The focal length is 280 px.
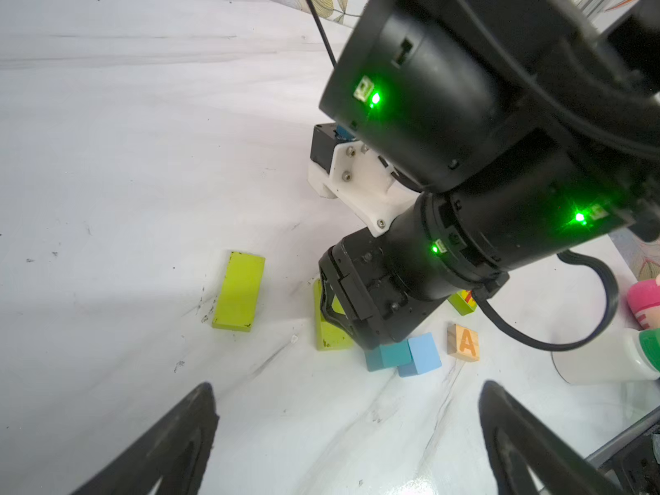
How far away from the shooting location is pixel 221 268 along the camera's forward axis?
0.258m

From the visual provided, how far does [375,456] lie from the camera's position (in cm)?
23.3

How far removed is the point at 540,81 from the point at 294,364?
23.5cm

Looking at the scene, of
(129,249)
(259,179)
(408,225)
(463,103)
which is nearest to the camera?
(463,103)

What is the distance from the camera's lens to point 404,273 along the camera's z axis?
166mm

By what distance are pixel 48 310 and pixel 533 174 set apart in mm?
300

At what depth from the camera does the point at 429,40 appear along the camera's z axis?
78 mm

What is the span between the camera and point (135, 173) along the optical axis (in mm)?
270

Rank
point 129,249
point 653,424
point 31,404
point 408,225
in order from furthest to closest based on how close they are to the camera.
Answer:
point 653,424, point 129,249, point 31,404, point 408,225

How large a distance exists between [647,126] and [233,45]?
0.457m

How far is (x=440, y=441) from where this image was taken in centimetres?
25.4

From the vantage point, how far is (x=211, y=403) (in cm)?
9.8

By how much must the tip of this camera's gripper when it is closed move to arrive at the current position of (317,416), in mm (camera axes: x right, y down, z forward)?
(-16, 80, 137)

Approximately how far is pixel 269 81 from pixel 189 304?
0.300 m

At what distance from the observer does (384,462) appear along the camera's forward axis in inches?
9.17

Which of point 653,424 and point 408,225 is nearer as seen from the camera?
point 408,225

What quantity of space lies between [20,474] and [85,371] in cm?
5.2

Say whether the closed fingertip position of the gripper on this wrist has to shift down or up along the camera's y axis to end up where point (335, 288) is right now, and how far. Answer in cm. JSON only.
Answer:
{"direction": "up", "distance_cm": 2.3}

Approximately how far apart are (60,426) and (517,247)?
27.6 centimetres

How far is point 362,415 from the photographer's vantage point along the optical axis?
0.243 meters

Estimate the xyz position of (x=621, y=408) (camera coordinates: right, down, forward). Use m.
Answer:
(0.385, 0.198, 0.345)

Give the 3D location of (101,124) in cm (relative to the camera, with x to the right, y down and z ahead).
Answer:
(-21.7, -11.1, 28.0)

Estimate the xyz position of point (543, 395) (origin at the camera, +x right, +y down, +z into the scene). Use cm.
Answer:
(25.2, 16.2, 31.4)

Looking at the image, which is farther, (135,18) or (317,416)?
(135,18)

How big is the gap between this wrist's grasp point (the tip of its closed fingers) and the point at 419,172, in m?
0.082

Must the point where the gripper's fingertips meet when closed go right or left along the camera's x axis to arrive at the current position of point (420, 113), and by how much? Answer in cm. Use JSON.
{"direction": "right", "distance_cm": 2.3}

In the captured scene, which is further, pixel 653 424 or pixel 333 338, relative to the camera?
pixel 653 424
